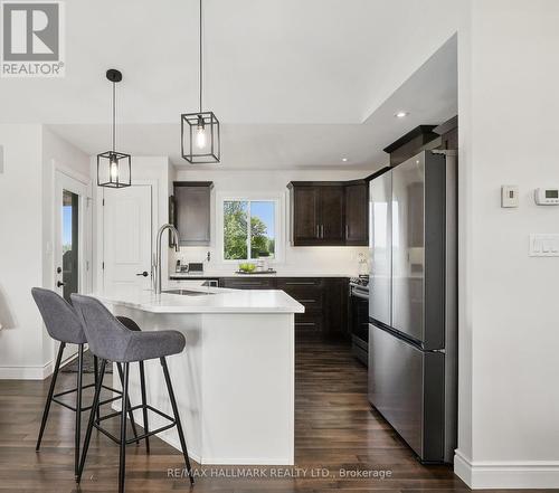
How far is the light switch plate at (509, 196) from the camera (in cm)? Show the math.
Opposite edges: (509, 185), (509, 208)
Physical span ~ 12.1 cm
Span in pixels = 208 - 185 = 23 px
Focal length ~ 400 px
Depth = focal length * physical span / span in pixels = 400 * 12.1 / 23 = 210.4 cm
